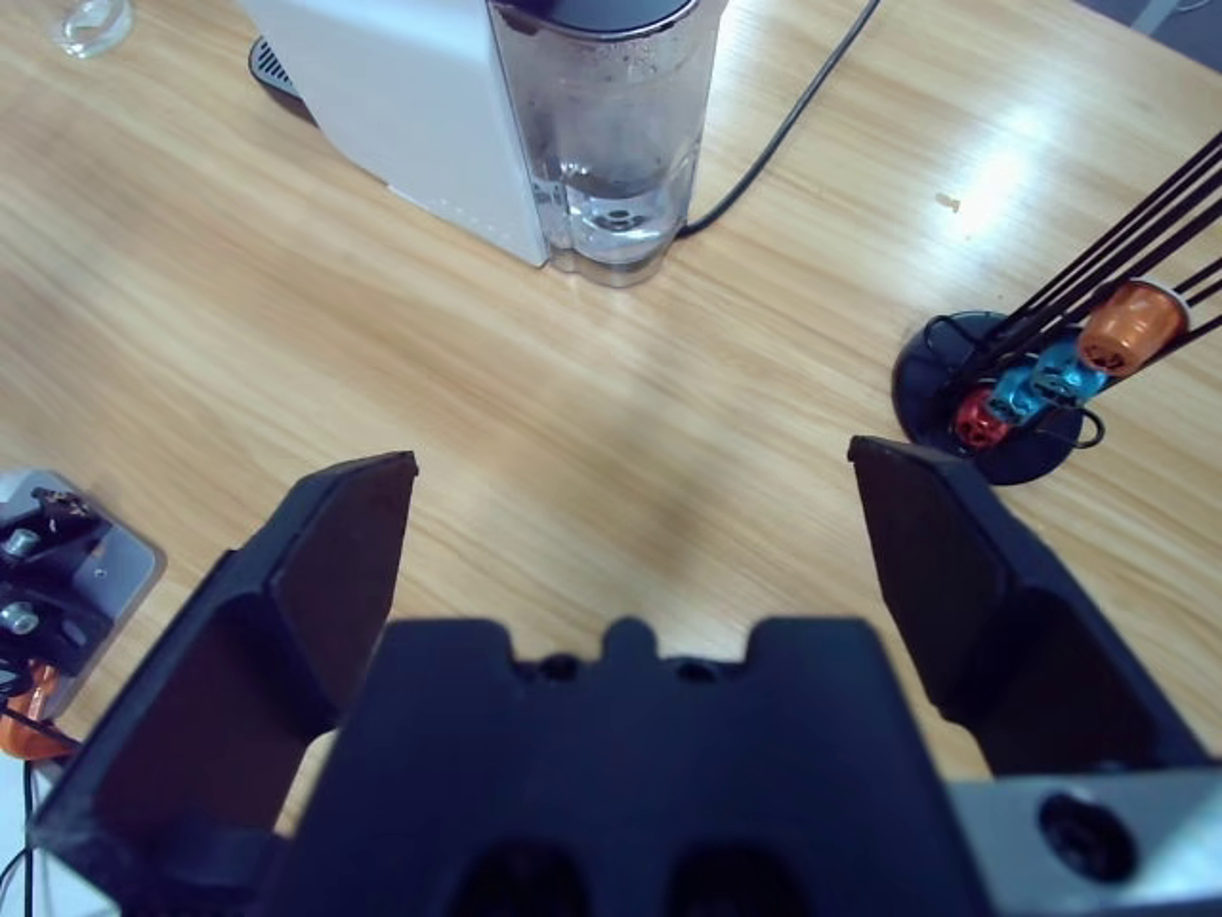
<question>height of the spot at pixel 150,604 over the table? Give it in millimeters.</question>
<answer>0</answer>
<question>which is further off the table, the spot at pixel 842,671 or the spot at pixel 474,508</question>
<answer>spot at pixel 842,671</answer>
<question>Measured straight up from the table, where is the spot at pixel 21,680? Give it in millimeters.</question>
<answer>27</answer>
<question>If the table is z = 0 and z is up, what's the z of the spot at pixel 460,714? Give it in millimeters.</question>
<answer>273</answer>
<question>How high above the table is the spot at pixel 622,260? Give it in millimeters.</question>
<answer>24</answer>
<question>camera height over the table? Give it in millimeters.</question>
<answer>327</answer>
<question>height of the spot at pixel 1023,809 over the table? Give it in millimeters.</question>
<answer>276</answer>
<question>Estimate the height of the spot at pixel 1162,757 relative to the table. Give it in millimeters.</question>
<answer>269</answer>
